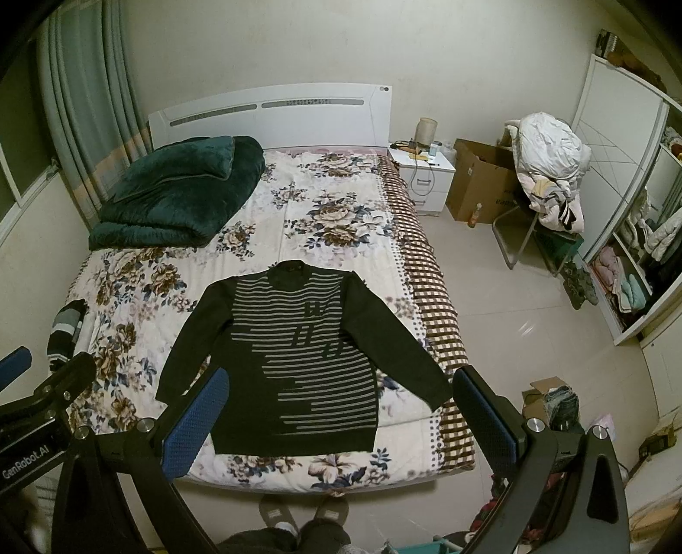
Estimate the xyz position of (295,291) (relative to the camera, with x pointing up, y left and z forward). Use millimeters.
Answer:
(-46, 150, 869)

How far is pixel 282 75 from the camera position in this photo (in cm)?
134.7

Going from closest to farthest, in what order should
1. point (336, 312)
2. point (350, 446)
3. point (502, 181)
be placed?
point (350, 446) → point (336, 312) → point (502, 181)

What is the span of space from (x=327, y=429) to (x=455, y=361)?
430mm

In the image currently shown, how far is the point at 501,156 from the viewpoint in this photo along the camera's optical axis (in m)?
1.84

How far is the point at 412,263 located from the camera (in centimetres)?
97.2

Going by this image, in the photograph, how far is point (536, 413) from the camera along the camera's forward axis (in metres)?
0.88

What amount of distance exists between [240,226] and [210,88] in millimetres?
1184

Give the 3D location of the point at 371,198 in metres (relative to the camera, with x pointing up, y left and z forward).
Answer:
(0.385, -0.146, 1.251)

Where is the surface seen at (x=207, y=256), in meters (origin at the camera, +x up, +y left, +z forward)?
(0.085, 0.533, 0.969)

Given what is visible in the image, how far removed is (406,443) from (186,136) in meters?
2.15

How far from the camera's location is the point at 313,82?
1415mm

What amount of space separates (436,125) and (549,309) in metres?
1.58

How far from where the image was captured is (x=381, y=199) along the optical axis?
48.88 inches

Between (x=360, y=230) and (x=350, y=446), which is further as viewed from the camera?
(x=360, y=230)

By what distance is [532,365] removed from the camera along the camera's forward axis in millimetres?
1213

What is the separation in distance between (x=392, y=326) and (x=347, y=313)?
14.3 centimetres

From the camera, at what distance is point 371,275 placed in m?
0.93

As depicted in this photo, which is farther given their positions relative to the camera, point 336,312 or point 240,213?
point 240,213

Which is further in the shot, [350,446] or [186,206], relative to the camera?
[186,206]

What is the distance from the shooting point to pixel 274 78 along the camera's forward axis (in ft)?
4.45

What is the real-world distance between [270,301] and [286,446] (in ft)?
1.49

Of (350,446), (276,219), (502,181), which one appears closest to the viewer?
(350,446)
